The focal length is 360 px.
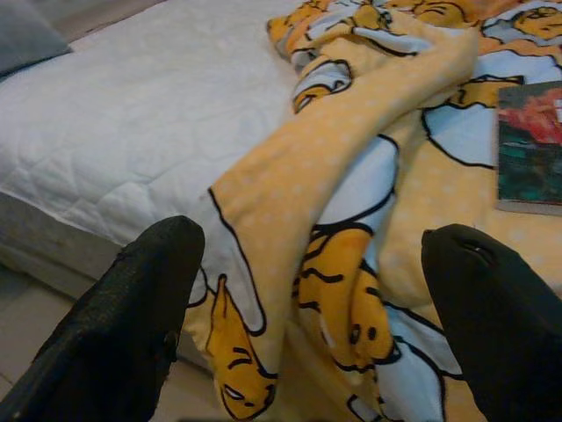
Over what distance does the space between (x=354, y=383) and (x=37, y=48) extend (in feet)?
3.716

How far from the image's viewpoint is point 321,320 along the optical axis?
319 mm

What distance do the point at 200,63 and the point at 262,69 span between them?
169mm

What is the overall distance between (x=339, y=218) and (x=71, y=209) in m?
0.444

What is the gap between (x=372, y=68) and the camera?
42.3 centimetres

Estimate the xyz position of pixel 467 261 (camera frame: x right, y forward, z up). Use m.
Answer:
(0.041, 0.080, -0.011)

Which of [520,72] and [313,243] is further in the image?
[520,72]

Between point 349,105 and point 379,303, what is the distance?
0.196 metres

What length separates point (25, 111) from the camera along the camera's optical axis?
0.733 metres

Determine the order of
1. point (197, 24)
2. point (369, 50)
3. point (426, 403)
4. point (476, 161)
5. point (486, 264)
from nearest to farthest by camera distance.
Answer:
point (486, 264) → point (426, 403) → point (476, 161) → point (369, 50) → point (197, 24)

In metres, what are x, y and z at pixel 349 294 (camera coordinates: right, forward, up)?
(0.054, 0.302, -0.068)

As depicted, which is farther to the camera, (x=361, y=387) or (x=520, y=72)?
(x=520, y=72)

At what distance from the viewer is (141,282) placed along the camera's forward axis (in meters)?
0.067

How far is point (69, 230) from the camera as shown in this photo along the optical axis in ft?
2.041

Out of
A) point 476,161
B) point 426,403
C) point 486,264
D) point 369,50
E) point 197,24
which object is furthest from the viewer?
point 197,24

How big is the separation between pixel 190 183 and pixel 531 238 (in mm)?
359

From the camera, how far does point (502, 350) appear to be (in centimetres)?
6.8

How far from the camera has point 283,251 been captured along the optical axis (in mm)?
333

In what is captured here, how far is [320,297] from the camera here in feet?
1.052

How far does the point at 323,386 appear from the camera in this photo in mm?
362

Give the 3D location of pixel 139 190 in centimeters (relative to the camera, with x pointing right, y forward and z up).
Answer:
(-19.9, 48.9, 3.2)

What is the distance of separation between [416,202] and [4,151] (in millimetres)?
725
